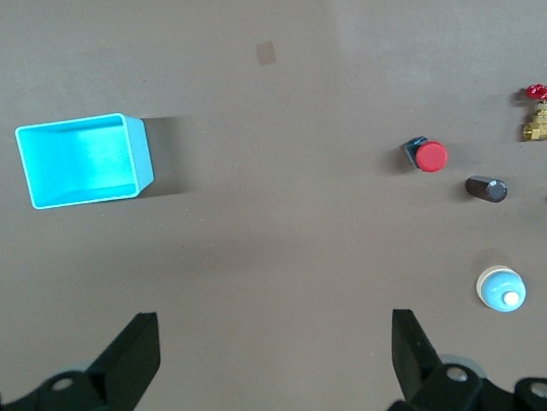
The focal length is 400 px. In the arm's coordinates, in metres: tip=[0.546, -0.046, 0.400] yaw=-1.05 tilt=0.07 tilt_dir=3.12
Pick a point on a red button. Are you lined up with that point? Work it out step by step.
Red button: pixel (432, 156)
Going straight down, the gripper lands at: (306, 171)
Gap right in the picture ≈ 0.157 m
Gap up in the picture ≈ 0.027 m
Picture right, in the arm's axes = (cos(yaw), sin(yaw)) = (cos(-1.05), sin(-1.05)) = (0.498, -0.867)
Picture up, in the arm's axes = (-sin(yaw), cos(yaw)) = (0.867, 0.498)
Move = gap right · picture right + gap up · picture up = 0.157 · (0.498, -0.867) + 0.027 · (0.867, 0.498) = (0.102, -0.123) m
Target = tip + move = (0.546, -0.046) + (0.102, -0.123) = (0.648, -0.169) m
Length of the move = √(0.102² + (-0.123)²) = 0.160 m
Lined up (within 0.02 m)? 0.160 ≥ 0.02, so no
